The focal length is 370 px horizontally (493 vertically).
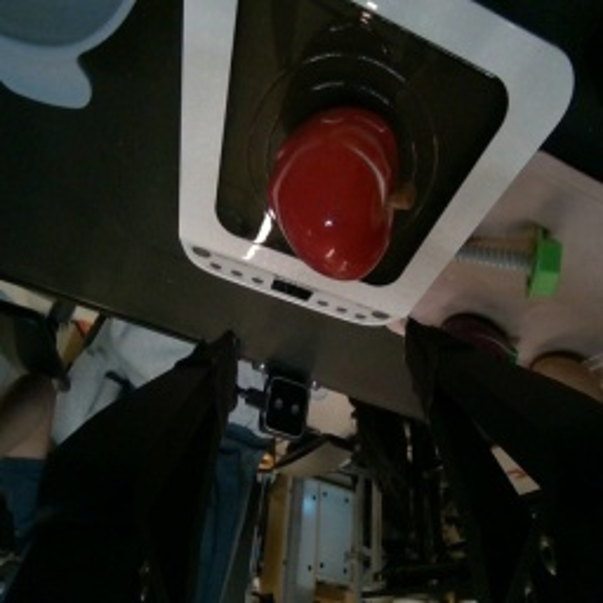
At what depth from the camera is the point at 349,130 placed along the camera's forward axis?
0.168m
